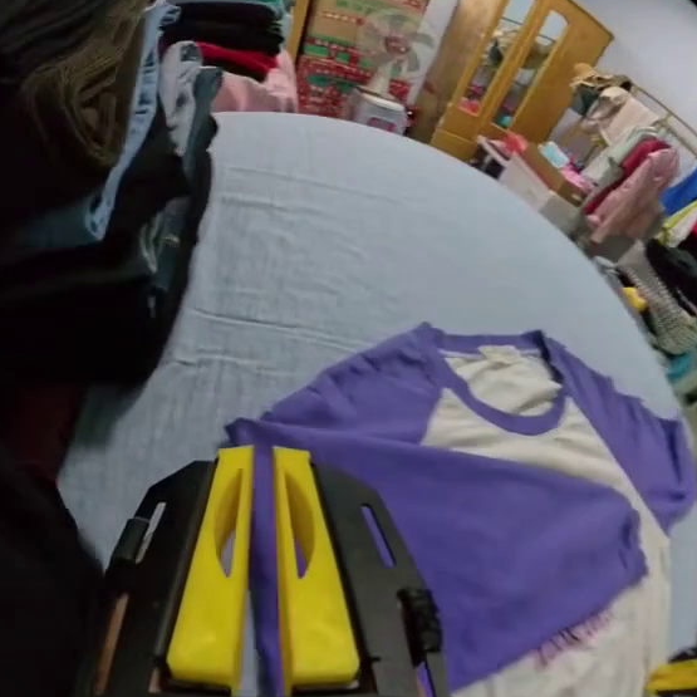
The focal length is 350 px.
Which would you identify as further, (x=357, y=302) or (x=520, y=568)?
(x=357, y=302)

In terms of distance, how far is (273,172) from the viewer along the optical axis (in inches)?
18.55

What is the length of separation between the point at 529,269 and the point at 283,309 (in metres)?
0.443

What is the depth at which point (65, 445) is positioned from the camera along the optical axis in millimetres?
189

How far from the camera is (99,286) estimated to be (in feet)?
0.572

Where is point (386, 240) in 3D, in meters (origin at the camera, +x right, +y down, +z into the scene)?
(0.050, -0.135, 0.451)

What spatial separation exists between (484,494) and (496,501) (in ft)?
0.050

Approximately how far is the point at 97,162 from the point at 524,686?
18.43 inches

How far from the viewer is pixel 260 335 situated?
11.88 inches

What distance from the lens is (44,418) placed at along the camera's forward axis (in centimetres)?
19.3

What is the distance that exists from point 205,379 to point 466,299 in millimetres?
323

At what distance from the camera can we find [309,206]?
442 mm

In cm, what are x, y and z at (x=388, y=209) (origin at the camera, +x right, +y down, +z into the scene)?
(6.2, -19.7, 50.3)

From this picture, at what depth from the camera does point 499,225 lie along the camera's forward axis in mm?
623

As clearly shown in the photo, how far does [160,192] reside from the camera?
18.2 cm

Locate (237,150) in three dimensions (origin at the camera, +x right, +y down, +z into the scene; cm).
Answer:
(-14.2, -30.5, 49.0)

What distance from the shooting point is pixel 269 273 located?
350 mm

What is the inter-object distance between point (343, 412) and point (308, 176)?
0.365 meters

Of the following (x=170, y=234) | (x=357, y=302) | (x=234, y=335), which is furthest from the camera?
(x=357, y=302)

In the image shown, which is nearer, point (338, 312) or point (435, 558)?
point (435, 558)

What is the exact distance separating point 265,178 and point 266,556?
0.449 metres

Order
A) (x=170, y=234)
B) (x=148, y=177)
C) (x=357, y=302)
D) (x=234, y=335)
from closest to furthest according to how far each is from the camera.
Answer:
(x=148, y=177) → (x=170, y=234) → (x=234, y=335) → (x=357, y=302)

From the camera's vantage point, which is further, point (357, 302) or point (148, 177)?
point (357, 302)
